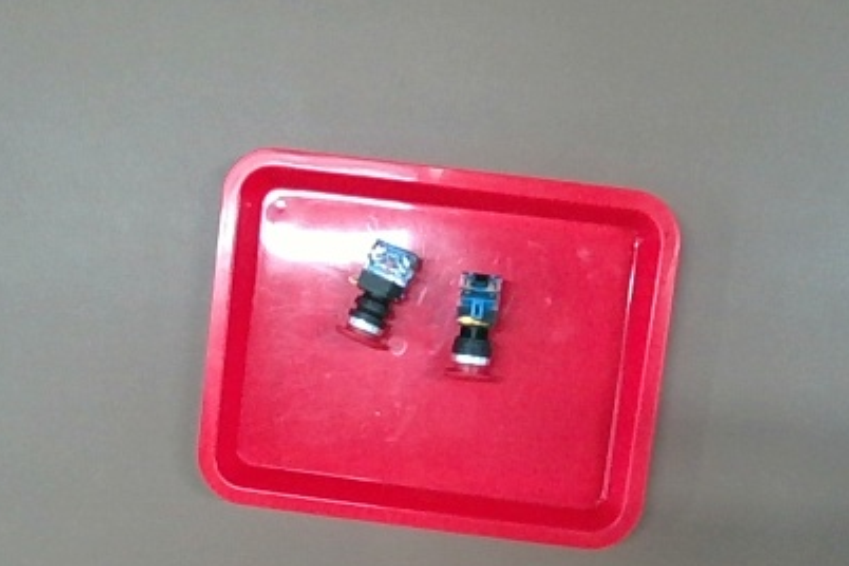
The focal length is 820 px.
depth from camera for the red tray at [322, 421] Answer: 25.0 inches.
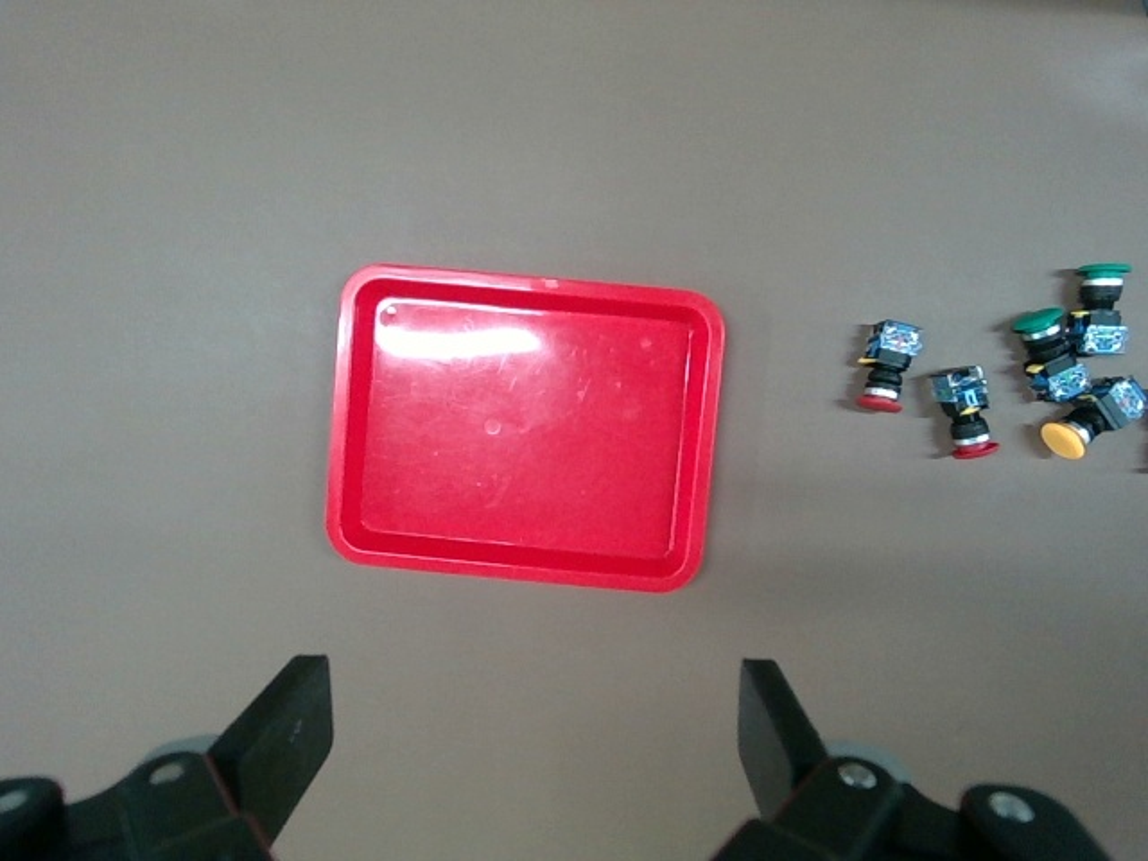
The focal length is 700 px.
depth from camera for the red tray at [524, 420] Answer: 24.8 inches.
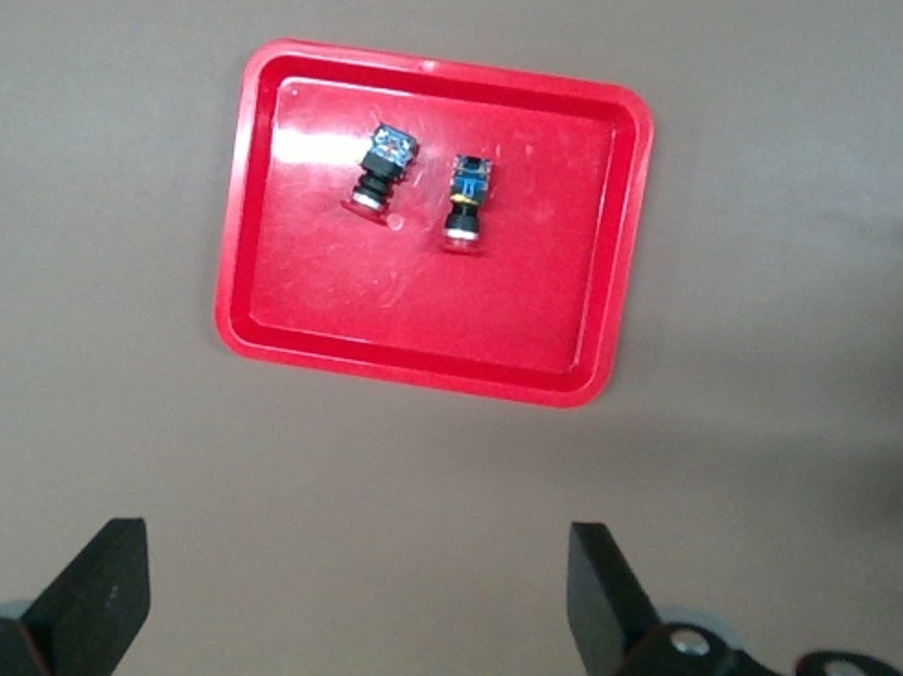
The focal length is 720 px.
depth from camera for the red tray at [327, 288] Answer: 24.4 inches.
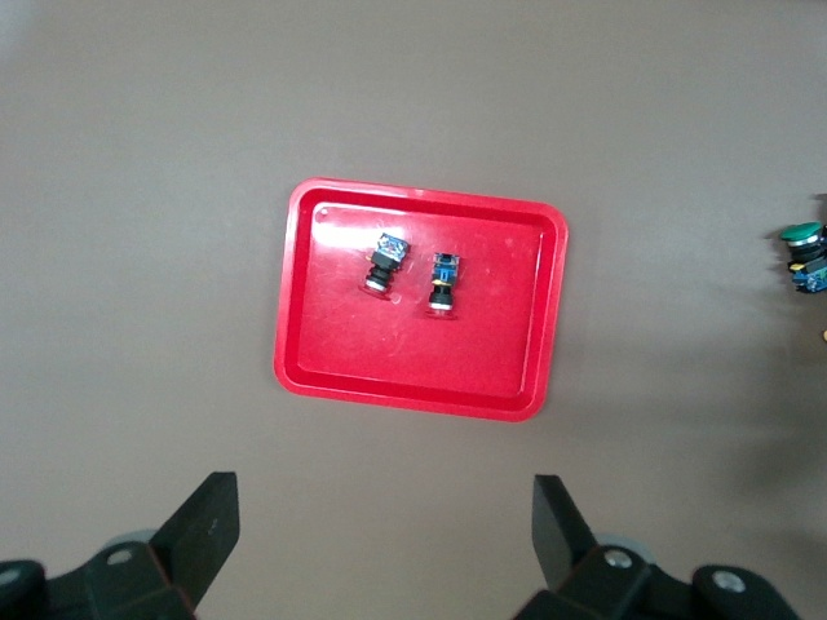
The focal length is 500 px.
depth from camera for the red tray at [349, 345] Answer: 25.0 inches.
